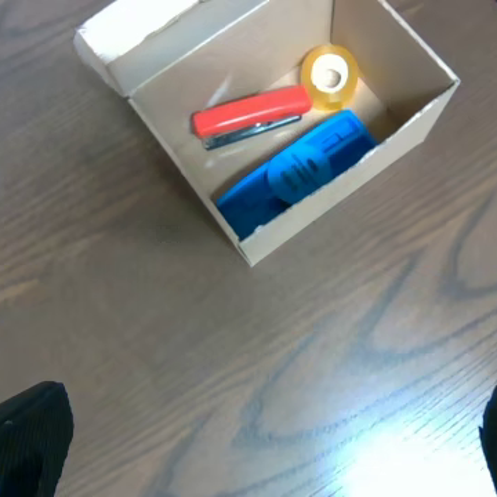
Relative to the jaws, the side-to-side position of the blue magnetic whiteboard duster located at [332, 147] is 1.9 inches right.
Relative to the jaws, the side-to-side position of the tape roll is 2.0 inches right.
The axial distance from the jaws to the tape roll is 14.0 inches.
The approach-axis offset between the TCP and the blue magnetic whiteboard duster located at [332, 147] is 11.9 inches.
